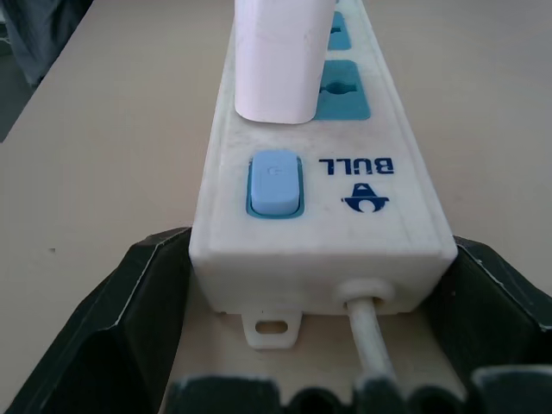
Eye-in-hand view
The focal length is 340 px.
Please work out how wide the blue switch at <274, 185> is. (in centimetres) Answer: About 1.2 centimetres.
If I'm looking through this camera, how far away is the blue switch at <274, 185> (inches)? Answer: About 3.1 inches.
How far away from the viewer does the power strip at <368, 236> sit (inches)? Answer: About 2.8 inches.
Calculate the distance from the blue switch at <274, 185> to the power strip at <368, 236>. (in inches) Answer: About 0.9 inches.
